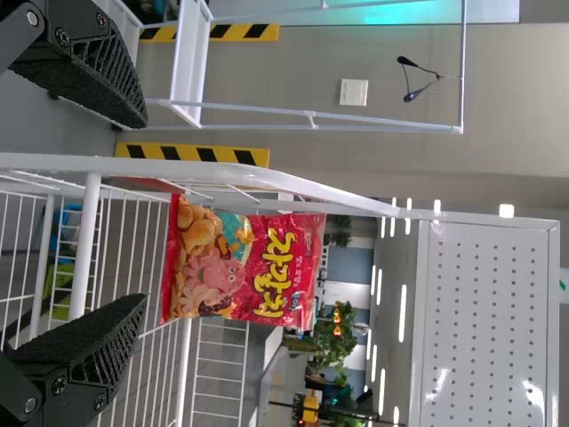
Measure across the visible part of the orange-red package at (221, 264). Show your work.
True size ≈ 21.1 cm
Endpoints: (167, 257), (315, 276)
Size in pixels = √((315 − 167)² + (276 − 257)²) = 149 px
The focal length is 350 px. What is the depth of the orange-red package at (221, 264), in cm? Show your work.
Distance from the camera = focal length × true size ÷ size in pixels = 350 × 21.1 ÷ 149 = 49.6 cm
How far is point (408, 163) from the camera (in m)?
1.504
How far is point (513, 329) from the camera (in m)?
0.484
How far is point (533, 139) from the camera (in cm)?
144.3
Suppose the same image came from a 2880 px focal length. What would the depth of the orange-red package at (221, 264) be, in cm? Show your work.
Distance from the camera = focal length × true size ÷ size in pixels = 2880 × 21.1 ÷ 149 = 407.8 cm
